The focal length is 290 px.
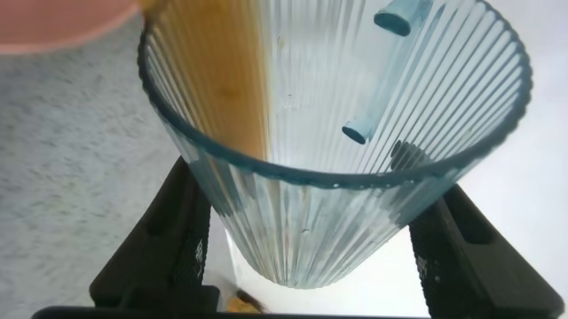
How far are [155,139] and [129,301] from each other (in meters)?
0.255

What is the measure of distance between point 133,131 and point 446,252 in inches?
10.30

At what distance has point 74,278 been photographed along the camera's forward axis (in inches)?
11.09

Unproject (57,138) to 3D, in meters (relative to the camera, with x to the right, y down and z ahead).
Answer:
(-0.158, -0.017, 0.200)

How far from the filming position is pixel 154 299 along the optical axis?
64mm

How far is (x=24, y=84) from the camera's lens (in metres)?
0.168

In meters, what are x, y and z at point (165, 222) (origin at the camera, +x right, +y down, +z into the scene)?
(-0.033, 0.017, 0.082)

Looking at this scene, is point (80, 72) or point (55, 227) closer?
point (80, 72)

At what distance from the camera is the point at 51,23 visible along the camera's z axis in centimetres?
10.8

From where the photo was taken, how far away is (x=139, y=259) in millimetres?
71

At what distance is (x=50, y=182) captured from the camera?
0.211 meters

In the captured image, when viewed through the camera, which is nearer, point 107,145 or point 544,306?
point 544,306

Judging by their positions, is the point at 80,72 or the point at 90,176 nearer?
the point at 80,72

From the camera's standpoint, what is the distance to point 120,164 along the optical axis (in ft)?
0.870

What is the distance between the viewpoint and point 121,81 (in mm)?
225

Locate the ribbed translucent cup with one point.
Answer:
(345, 141)
